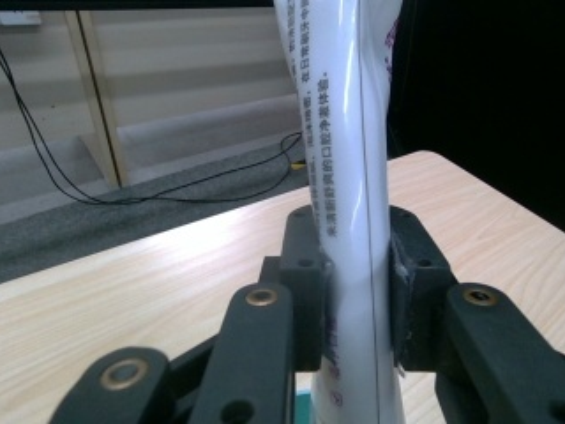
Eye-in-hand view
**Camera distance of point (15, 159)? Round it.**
1.6 metres

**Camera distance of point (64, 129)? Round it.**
1.3 metres

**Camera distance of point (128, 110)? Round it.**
1.4 metres

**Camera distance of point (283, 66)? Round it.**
1.6 metres

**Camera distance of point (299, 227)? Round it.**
0.1 metres

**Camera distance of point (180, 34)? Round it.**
1.3 metres

